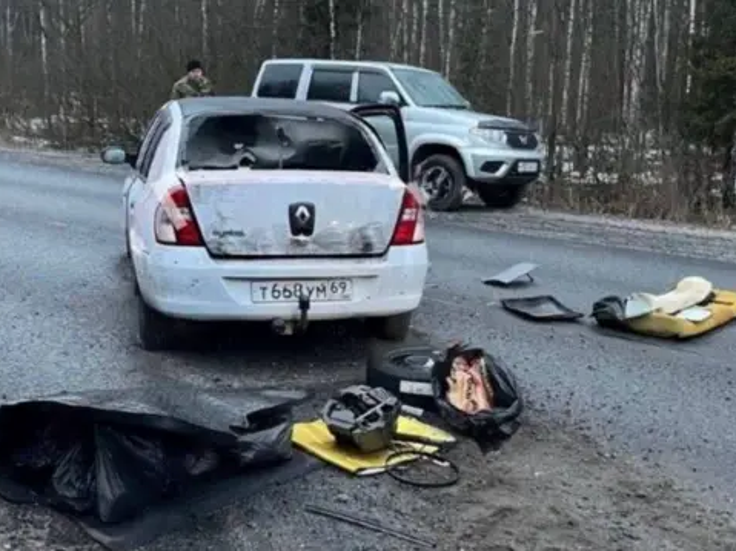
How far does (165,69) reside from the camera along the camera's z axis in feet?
84.7

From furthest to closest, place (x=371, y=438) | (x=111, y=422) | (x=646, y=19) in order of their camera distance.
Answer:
1. (x=646, y=19)
2. (x=371, y=438)
3. (x=111, y=422)

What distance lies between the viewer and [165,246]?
6.06 m

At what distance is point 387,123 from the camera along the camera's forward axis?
1562cm

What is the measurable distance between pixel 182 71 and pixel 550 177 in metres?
11.6

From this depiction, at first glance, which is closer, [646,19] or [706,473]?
[706,473]

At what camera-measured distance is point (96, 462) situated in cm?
401

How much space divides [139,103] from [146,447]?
2257 centimetres

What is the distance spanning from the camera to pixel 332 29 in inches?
1021

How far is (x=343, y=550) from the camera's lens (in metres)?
3.90

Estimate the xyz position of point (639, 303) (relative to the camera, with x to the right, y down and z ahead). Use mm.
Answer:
(2019, 205, 7691)

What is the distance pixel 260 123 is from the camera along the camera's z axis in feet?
22.6

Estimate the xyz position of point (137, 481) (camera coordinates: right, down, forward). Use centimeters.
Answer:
(-89, 79, 401)

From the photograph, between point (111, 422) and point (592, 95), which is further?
point (592, 95)

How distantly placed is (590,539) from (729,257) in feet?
28.3

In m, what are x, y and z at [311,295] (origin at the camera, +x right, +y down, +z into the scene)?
(-0.34, 0.12, 6.16)

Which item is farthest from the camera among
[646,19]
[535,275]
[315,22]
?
[646,19]

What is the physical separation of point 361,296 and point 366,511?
2.24m

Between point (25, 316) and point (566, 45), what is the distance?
2574cm

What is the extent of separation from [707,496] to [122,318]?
14.8 feet

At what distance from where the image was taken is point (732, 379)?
6454 millimetres

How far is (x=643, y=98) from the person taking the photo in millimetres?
18695

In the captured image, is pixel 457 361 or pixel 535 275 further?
pixel 535 275
